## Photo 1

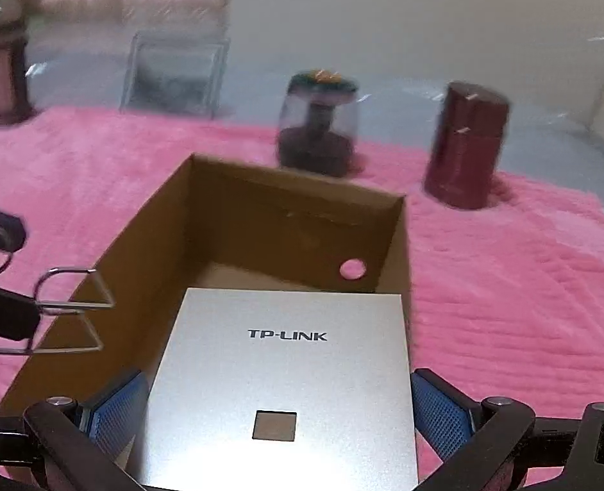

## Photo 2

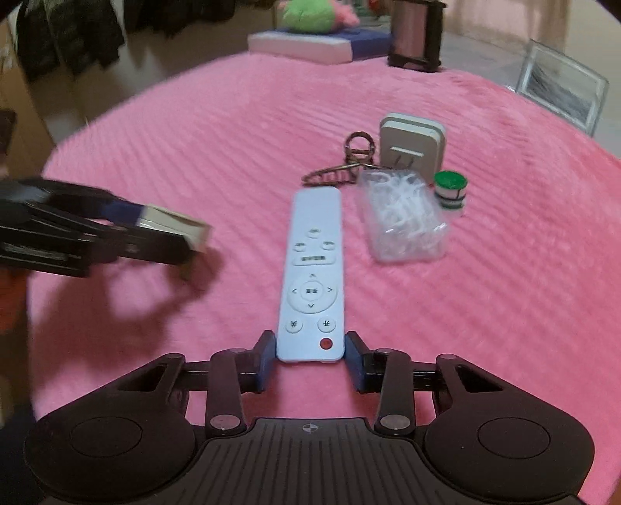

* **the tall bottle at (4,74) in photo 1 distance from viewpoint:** 804 millimetres
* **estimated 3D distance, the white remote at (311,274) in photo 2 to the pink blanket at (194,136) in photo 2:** 300 millimetres
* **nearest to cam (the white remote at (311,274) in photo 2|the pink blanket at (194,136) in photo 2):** the white remote
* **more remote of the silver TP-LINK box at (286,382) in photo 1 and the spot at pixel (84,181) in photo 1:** the spot at pixel (84,181) in photo 1
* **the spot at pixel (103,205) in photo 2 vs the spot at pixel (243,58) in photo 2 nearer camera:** the spot at pixel (103,205) in photo 2
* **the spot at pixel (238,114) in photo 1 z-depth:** 989 millimetres
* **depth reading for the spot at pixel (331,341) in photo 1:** 150 millimetres
